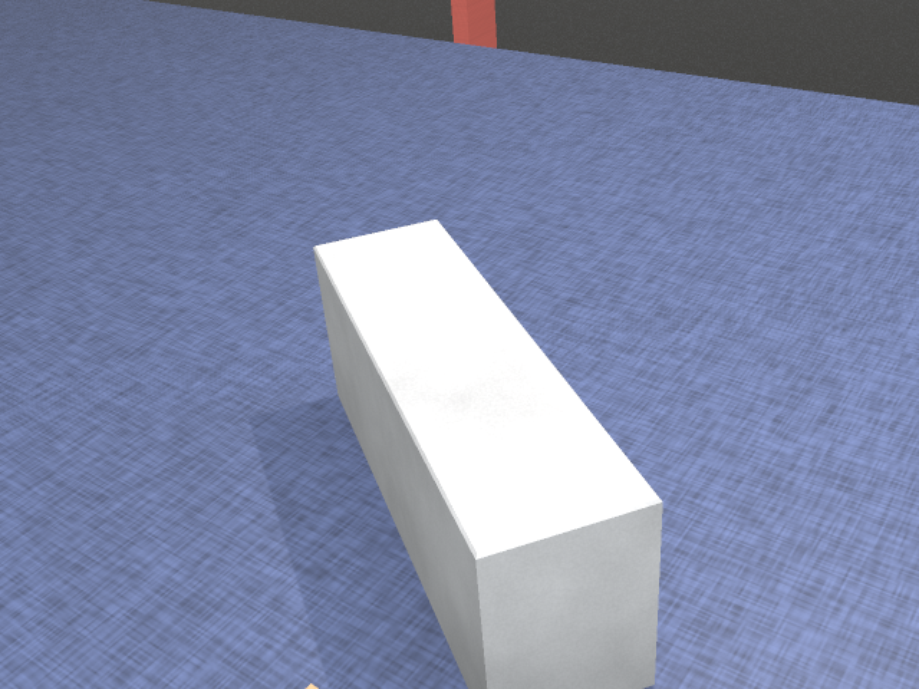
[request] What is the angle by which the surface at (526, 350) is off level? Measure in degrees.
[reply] 0 deg
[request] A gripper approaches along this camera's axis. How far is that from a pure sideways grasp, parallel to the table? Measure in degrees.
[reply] 33 deg
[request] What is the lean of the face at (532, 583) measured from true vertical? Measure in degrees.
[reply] 0 deg
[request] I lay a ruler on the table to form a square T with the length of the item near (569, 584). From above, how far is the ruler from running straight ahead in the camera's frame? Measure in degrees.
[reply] 71 deg
